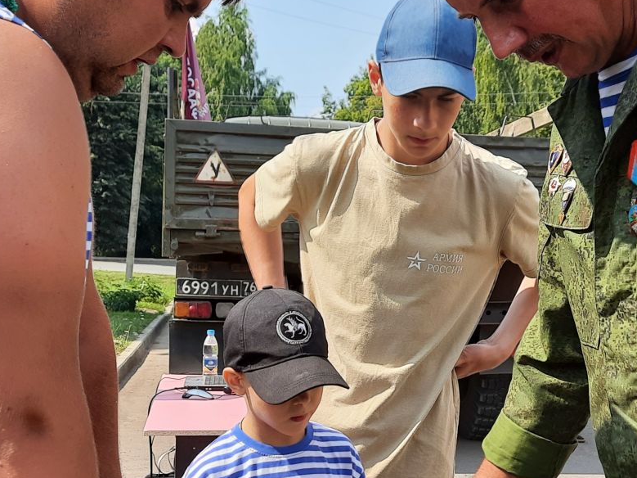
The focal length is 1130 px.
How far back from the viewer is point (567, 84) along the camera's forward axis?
80.6 inches

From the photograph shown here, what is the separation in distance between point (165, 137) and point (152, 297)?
60.1ft

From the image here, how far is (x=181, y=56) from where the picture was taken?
190 cm

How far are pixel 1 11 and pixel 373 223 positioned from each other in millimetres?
2179

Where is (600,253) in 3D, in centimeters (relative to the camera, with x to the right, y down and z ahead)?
(47, 2, 185)

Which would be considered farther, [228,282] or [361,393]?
[228,282]

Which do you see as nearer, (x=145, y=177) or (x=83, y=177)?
(x=83, y=177)

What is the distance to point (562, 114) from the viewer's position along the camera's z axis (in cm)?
205

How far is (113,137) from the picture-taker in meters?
52.0

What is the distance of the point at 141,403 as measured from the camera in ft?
34.8

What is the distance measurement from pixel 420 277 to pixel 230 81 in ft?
166

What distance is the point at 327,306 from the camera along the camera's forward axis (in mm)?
3533

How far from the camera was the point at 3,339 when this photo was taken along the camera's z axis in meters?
1.23

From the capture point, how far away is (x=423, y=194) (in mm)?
3460

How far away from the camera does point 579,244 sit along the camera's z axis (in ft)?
6.29

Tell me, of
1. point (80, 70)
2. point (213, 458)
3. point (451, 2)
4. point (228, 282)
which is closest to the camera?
point (80, 70)

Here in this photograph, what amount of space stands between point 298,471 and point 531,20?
1.46 m

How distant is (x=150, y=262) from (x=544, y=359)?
47549mm

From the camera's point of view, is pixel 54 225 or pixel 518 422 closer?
pixel 54 225

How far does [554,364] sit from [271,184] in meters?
1.70

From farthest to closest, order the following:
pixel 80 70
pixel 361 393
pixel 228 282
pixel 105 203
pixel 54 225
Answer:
pixel 105 203 > pixel 228 282 > pixel 361 393 > pixel 80 70 > pixel 54 225

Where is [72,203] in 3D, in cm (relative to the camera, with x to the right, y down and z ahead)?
(-28, -4, 129)

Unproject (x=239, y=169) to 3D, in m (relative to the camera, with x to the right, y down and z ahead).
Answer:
(-0.53, -0.47, 7.86)
